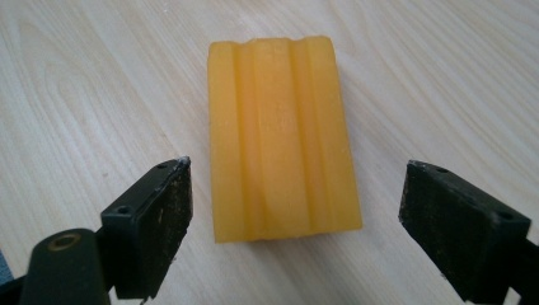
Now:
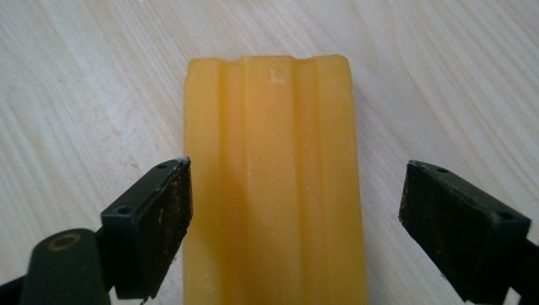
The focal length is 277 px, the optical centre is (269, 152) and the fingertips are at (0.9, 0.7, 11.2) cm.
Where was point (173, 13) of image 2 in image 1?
[191, 18]
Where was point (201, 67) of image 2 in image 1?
[219, 50]
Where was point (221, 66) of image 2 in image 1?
[235, 48]
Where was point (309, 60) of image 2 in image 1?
[301, 41]
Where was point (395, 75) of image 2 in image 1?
[370, 58]
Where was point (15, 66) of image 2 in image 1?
[65, 64]
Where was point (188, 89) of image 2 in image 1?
[210, 70]
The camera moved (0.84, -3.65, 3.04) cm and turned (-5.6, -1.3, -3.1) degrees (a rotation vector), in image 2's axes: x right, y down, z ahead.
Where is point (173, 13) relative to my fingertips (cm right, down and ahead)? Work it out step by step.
Match in image 1: (191, 18)
Lens distortion: small
Without the rotation = (191, 18) rotated by (5.6, 1.3, 3.1) degrees = (202, -20)
Disparity in y = -20 - 13 = -33 px
Pixels from centre = -20 - 152 = -172 px
Depth = (focal length × move down - pixels from centre × move ahead) / disparity = (277 × (-3.65) - (-172) × 3.04) / (-33) = (-1011.05 - (-522.88)) / (-33) = -488.17 / (-33) = 14.8 cm
Right of the camera = (x - centre x) × depth / focal length = (173 - 269) × 14.8 / 277 = -5.1 cm
Down from the camera = (y - centre y) × depth / focal length = (13 - 152) × 14.8 / 277 = -7.4 cm
Offset = (right, down, depth) - fingertips = (-5.1, -7.4, 14.8) - (0.9, 0.7, 11.2) = (-6.0, -8.1, 3.6) cm
If I closed now, would that point be between the fingertips? no
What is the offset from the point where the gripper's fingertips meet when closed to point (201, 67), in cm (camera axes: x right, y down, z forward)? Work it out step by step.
Match in image 1: (219, 50)
Lens distortion: small
Without the rotation = (219, 50) rotated by (5.6, 1.3, 3.1) degrees = (230, 16)
Disparity in y = 16 - 67 = -51 px
Pixels from centre = 16 - 152 = -136 px
Depth = (focal length × move down - pixels from centre × move ahead) / disparity = (277 × (-3.65) - (-136) × 3.04) / (-51) = (-1011.05 - (-413.44)) / (-51) = -597.61 / (-51) = 11.7 cm
Right of the camera = (x - centre x) × depth / focal length = (201 - 269) × 11.7 / 277 = -2.9 cm
Down from the camera = (y - centre y) × depth / focal length = (67 - 152) × 11.7 / 277 = -3.6 cm
Offset = (right, down, depth) - fingertips = (-2.9, -3.6, 11.7) - (0.9, 0.7, 11.2) = (-3.8, -4.3, 0.5) cm
If I closed now, would that point be between the fingertips? no
